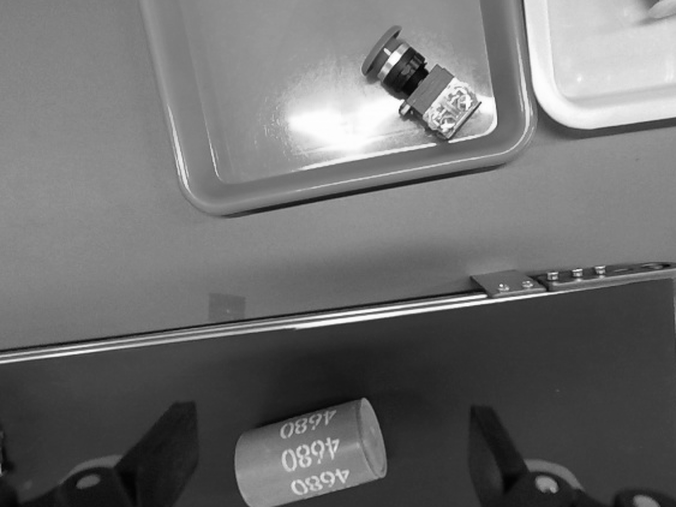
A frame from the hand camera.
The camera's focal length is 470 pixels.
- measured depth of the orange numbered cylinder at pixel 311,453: 0.254 m
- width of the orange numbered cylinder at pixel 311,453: 0.043 m
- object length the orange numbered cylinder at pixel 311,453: 0.086 m
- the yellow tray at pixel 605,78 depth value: 0.323 m
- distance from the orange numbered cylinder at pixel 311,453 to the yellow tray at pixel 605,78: 0.312 m
